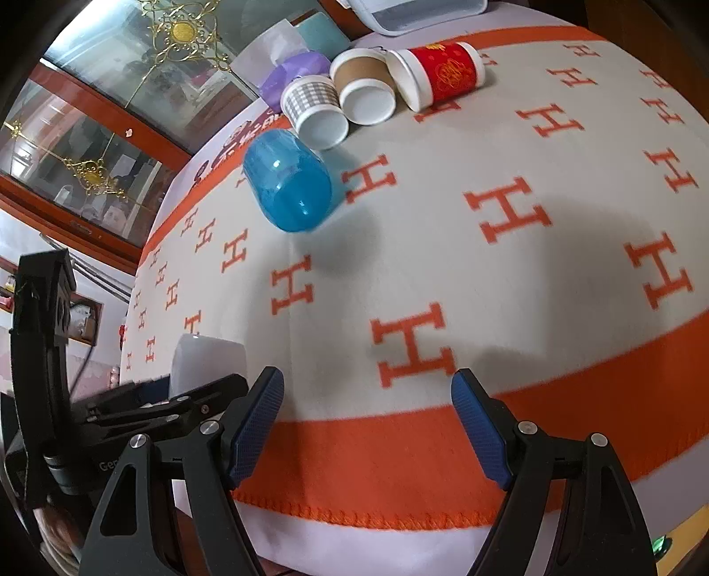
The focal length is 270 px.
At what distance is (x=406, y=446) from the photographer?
5.56 inches

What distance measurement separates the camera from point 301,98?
224 mm

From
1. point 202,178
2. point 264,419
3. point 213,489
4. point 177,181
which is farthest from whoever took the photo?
point 177,181

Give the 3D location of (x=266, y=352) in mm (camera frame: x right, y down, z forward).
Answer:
(-82, 39, 214)

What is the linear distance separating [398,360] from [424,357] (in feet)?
0.053

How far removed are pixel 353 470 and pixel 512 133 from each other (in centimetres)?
27.6

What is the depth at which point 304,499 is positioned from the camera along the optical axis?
157 mm

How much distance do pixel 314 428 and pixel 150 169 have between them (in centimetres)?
203.7

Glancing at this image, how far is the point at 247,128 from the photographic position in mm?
454

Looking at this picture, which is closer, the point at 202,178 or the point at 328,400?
the point at 328,400

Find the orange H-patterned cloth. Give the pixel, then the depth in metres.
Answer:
(509,275), 0.143 metres

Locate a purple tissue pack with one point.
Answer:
(288, 73)

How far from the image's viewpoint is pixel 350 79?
20.3 centimetres

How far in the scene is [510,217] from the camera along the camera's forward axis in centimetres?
15.1

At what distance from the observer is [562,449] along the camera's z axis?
0.198 ft

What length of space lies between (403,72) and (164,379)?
13.34 inches

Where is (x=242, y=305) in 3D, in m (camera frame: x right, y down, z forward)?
(-0.122, 0.001, 0.248)

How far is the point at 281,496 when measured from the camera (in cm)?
16.7

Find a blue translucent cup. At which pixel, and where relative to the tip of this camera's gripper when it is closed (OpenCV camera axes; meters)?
(288, 186), offset (-0.061, -0.126, 0.059)

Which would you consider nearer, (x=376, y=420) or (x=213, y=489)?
(x=213, y=489)
